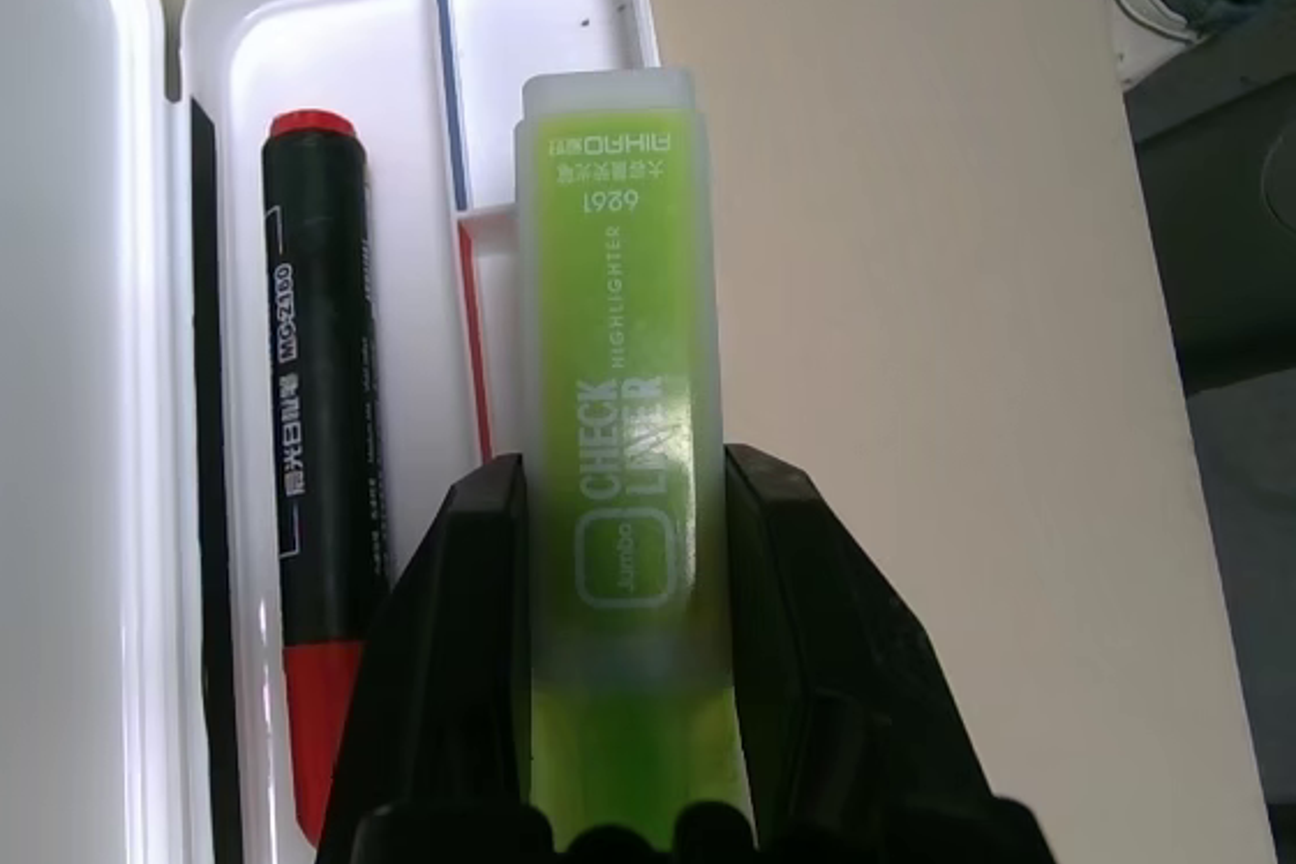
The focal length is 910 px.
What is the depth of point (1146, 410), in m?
0.151
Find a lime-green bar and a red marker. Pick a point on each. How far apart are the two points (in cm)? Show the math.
Lime-green bar: pixel (615, 285), depth ≈ 10.8 cm
Red marker: pixel (322, 562), depth ≈ 14.5 cm
Gap in the image plane ≈ 5.8 cm
Depth gap = 14.5 - 10.8 = 3.7 cm
Total distance = sqrt(gap in the image plane^2 + depth gap^2) = sqrt(5.8^2 + 3.7^2) = 6.9 cm
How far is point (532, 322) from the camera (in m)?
0.110
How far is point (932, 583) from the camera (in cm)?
15.0
